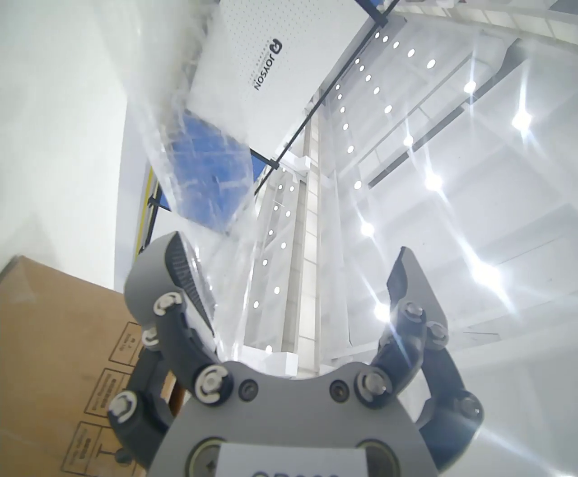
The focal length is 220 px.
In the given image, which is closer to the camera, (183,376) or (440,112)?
(183,376)

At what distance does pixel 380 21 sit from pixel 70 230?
2.13 meters

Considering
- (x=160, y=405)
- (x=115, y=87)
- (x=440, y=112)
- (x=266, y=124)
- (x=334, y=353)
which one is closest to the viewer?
(x=160, y=405)

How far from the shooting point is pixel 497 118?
354.2cm

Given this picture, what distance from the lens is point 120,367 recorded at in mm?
168

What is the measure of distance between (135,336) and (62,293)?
0.07 m

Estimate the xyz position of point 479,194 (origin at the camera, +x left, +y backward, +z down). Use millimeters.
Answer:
(-3316, -3733, -783)

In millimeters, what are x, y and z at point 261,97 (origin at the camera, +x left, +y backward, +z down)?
(299, -1883, -1252)

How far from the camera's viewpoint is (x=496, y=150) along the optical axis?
139.59 inches

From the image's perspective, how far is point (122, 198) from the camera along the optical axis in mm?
2020

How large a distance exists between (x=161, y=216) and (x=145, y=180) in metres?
0.82

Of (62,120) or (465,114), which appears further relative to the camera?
(465,114)

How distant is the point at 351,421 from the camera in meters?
0.05

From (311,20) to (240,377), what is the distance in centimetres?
214.9

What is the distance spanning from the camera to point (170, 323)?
0.238ft

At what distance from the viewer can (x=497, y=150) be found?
3.55 m

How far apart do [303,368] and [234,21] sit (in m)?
6.20

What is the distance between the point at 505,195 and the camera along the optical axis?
3.41m

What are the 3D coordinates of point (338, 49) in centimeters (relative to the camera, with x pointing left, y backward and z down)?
(-33.1, -158.5, -145.3)

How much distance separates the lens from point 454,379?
0.07m

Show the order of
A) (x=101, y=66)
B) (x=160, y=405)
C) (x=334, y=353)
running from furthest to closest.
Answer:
(x=334, y=353) > (x=101, y=66) > (x=160, y=405)

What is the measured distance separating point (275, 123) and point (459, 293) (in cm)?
412.1

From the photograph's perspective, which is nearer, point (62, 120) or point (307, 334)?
point (62, 120)
